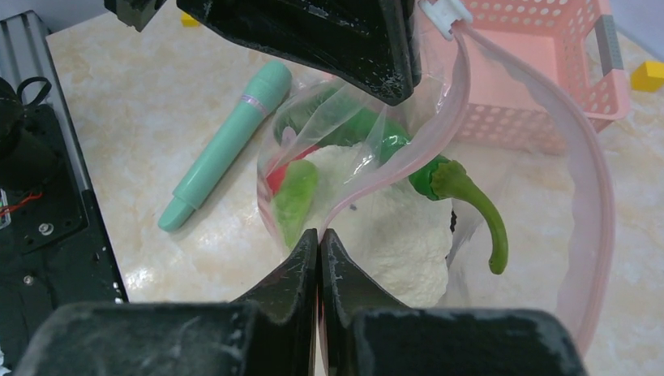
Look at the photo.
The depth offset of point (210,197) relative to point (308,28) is 28.2 cm.
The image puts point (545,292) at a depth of 34.2 cm.
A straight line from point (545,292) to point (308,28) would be 34.9 cm long.
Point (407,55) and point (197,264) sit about 32.3 cm from each other.
